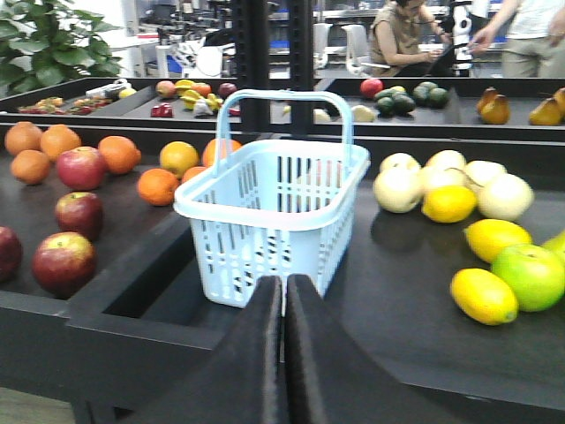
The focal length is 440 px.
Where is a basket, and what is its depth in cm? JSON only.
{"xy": [283, 194], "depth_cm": 73.6}
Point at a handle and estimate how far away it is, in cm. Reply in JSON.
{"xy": [248, 93], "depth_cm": 57.0}
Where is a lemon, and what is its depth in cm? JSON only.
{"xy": [489, 234], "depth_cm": 61.7}
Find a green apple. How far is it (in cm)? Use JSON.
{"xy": [531, 268], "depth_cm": 51.0}
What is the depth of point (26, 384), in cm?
52.8
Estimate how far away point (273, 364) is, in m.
0.077
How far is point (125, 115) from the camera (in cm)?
166.1
